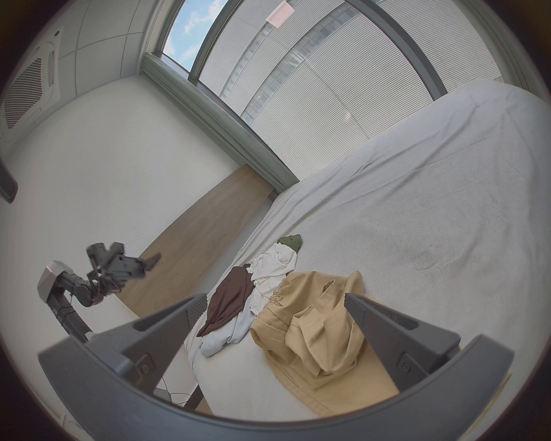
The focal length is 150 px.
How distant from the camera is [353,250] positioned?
0.33 metres

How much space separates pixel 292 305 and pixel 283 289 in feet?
0.22

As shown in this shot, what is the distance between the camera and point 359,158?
0.70 meters

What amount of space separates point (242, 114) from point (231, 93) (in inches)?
9.58

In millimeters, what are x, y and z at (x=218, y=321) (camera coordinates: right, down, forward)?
(-196, 349, 437)

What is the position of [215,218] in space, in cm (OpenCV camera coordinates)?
(-44.1, -2.0, 106.5)

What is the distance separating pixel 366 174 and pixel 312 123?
2.552 feet

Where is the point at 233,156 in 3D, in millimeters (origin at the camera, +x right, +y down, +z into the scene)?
(-417, -661, 1410)

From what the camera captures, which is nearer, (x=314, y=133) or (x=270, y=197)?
(x=314, y=133)

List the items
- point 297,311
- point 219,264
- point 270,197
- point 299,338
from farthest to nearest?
point 270,197, point 219,264, point 297,311, point 299,338

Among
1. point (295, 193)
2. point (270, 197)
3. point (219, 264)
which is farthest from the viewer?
point (270, 197)

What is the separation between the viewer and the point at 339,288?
0.24m

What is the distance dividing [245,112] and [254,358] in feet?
5.43

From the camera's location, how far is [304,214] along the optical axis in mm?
673

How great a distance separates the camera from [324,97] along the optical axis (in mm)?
867

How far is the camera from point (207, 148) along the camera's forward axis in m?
1.30

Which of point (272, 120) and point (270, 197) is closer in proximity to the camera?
point (272, 120)

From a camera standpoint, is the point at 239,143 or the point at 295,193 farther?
the point at 239,143

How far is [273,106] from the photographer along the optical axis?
3.511ft

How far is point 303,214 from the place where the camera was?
71.1cm

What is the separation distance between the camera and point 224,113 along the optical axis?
1.12 meters

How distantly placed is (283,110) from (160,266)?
145.3 centimetres

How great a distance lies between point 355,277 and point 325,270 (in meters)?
0.13
